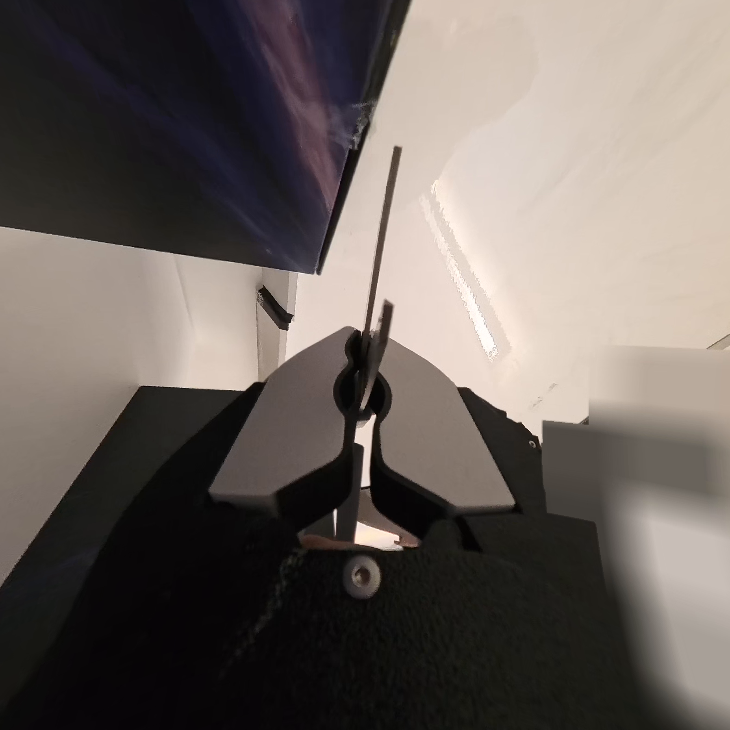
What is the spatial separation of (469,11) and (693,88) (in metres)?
0.324

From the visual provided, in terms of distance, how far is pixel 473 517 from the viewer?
6.2cm

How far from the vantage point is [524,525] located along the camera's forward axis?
0.199 ft

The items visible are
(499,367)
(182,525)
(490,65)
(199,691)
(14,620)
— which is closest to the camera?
(199,691)

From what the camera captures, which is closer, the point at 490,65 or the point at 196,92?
the point at 196,92

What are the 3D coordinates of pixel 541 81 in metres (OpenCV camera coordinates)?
(0.221, -0.354, 0.391)

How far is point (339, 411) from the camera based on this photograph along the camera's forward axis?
8.5cm

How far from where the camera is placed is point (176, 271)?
0.554 m

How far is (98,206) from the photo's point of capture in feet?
0.367

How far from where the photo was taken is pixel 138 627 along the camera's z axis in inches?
1.72

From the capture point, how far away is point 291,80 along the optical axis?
2.20 inches

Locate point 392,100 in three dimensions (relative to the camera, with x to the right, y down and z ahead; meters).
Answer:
(0.035, -0.336, 0.398)

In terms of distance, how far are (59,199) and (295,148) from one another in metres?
0.096

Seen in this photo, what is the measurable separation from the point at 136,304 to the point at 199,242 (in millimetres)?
371

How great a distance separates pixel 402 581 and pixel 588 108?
60.2 centimetres

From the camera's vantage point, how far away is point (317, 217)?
10.6 cm

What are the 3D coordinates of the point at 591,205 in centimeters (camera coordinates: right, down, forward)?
(37.9, -26.6, 52.7)

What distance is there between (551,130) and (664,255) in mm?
396

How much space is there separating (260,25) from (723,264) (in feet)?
3.209

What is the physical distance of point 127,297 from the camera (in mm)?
401

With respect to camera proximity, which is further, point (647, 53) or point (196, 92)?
point (647, 53)

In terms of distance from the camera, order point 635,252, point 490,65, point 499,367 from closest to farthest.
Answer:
1. point 490,65
2. point 635,252
3. point 499,367

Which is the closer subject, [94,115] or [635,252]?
[94,115]
